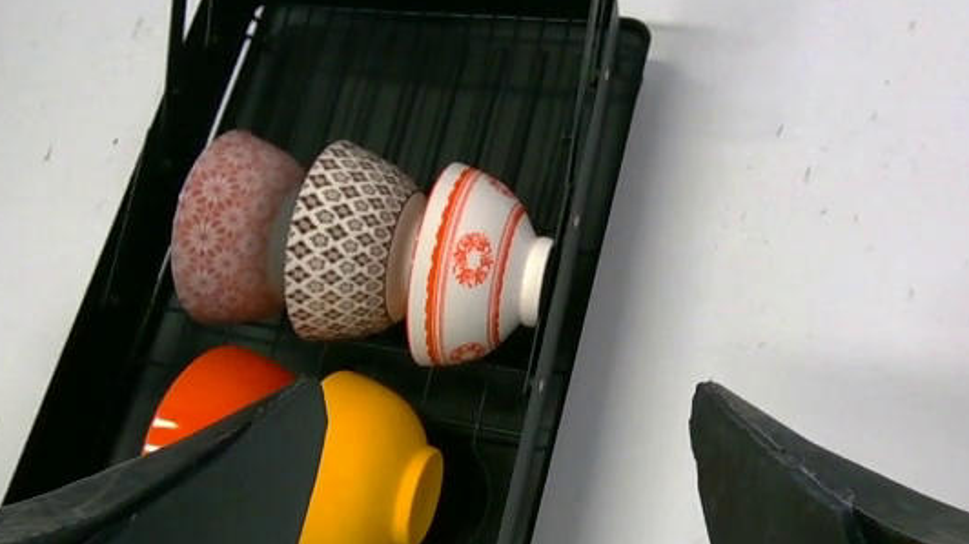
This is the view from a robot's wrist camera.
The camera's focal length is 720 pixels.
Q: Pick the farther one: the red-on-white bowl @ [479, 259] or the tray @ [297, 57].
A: the tray
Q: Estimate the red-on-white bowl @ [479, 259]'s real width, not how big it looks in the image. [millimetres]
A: 67 mm
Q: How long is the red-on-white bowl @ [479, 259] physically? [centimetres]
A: 9.7 cm
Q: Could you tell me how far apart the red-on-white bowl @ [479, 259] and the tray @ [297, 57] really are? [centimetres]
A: 29.4 cm
